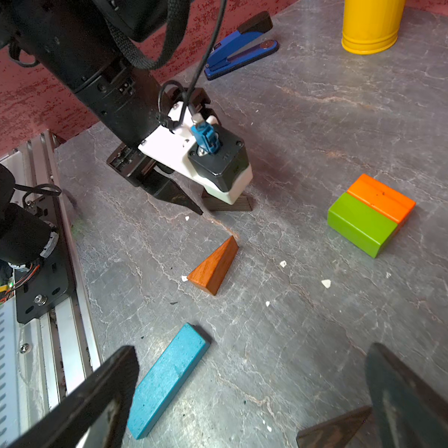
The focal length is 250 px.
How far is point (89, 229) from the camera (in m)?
0.37
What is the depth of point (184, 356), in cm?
23.7
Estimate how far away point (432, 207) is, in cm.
27.3
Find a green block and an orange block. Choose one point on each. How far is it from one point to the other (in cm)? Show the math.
Green block: pixel (354, 220), depth ≈ 25.4 cm
Orange block: pixel (382, 198), depth ≈ 25.8 cm
Gap in the image plane ≈ 3.7 cm
Depth gap = 25.8 − 25.4 = 0.4 cm
Straight-line distance = √(gap in the image plane² + depth gap²) = √(3.7² + 0.4²) = 3.7 cm
